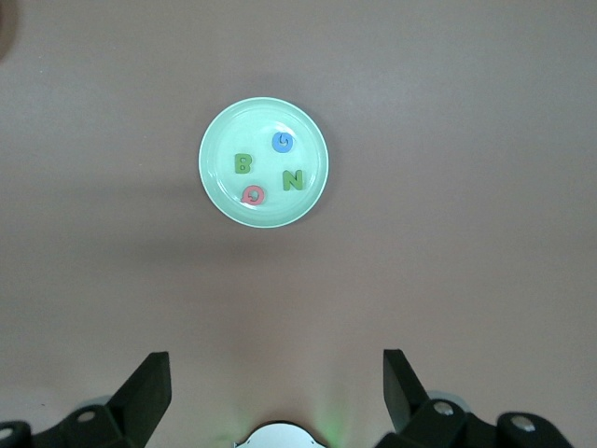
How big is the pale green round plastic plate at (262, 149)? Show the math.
Actual span ≈ 19.7 cm
Opposite edges: (263, 98), (263, 227)
Span in pixels = 227 - 98 = 129 px
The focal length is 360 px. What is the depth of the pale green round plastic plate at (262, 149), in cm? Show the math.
Depth = focal length × actual span / span in pixels = 360 × 19.7 / 129 = 55.0 cm
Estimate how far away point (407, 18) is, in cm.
52.4
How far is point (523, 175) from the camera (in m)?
0.581
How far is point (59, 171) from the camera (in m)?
0.578
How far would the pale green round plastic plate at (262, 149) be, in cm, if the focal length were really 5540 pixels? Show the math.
Depth = focal length × actual span / span in pixels = 5540 × 19.7 / 129 = 846.0 cm
